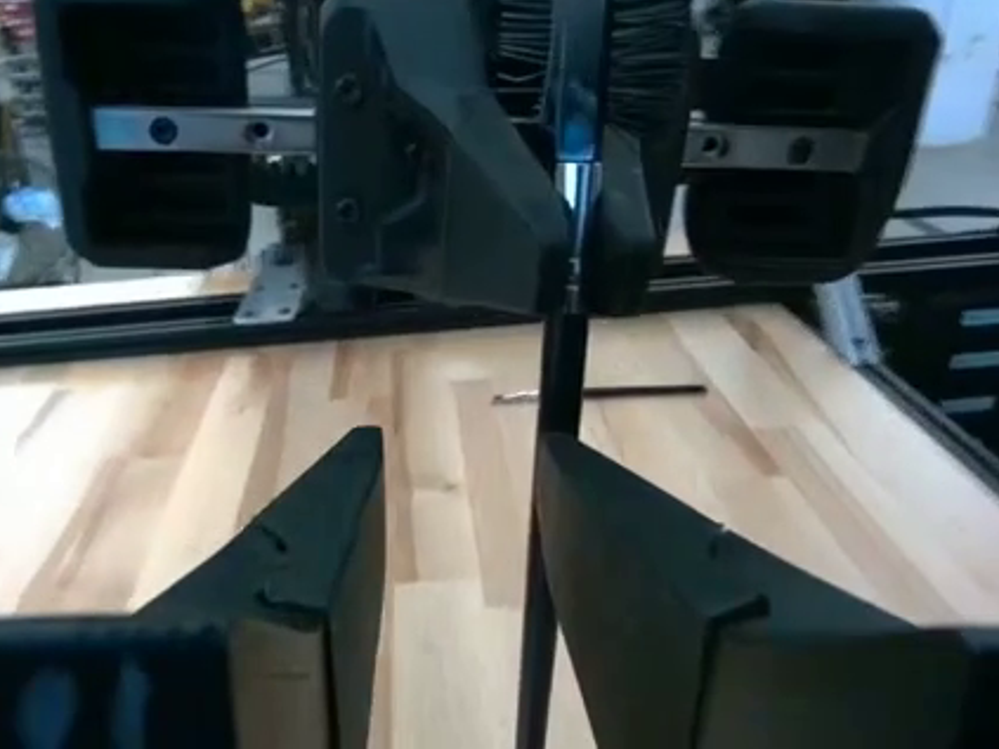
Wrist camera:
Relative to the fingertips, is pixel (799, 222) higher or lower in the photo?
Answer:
Pixel (799, 222) is higher in the photo.
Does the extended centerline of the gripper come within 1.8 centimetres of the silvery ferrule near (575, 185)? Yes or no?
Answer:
No
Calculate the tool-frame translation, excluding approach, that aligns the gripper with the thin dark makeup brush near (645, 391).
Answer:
You'd move 15.4 centimetres right and 15.9 centimetres down.
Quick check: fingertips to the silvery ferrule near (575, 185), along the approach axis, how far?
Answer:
That'd be 1.6 centimetres.
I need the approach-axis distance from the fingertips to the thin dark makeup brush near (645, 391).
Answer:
37.6 centimetres along the approach axis.
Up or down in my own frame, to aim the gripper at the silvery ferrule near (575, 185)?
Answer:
Shift up.
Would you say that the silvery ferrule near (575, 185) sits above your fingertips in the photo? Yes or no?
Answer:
Yes.
